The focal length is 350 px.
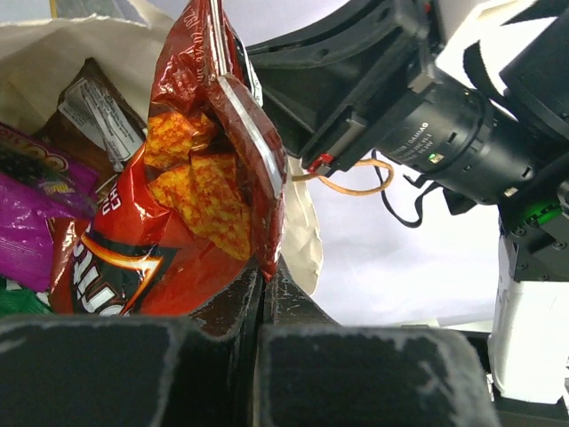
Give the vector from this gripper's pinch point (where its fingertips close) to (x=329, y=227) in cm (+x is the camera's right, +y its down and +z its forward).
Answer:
(9.3, 0.5, 56.6)

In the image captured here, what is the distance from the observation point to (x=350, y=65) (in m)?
0.17

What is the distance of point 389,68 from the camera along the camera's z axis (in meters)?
0.17

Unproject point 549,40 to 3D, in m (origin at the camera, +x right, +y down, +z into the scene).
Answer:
(0.137, -0.090, 0.177)

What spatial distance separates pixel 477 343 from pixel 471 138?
0.30 m

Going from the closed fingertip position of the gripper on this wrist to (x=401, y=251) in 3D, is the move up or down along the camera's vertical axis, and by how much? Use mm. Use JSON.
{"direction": "down", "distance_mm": 52}

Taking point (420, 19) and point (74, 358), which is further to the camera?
point (420, 19)

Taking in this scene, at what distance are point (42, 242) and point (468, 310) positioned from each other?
2.493ft

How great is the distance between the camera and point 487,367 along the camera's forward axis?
37.3cm

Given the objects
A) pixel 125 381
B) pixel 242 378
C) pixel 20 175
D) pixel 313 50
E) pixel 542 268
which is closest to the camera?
pixel 125 381

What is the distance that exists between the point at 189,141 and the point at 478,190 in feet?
0.58

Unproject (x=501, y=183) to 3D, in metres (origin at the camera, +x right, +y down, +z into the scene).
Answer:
(0.135, -0.020, 0.213)

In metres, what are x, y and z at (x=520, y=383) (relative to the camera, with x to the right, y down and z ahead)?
(0.229, 0.163, 0.333)

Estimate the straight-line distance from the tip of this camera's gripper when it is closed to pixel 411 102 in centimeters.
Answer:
9.5

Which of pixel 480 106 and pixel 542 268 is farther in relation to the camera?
pixel 542 268

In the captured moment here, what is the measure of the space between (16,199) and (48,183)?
0.08m

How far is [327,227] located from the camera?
71.7 cm

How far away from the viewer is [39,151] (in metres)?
0.34

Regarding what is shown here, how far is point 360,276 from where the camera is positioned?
75.8cm

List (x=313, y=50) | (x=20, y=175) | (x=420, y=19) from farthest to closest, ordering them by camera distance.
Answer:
1. (x=20, y=175)
2. (x=313, y=50)
3. (x=420, y=19)

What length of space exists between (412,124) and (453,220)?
0.50 m

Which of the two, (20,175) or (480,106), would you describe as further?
(20,175)

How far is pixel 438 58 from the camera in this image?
159 millimetres

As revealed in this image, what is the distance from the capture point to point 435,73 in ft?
0.50

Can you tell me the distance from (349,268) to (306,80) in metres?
0.61

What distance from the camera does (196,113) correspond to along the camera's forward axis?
16.4cm

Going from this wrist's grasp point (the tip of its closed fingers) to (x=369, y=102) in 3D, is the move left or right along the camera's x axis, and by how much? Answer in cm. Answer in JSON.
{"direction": "right", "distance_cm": 4.3}
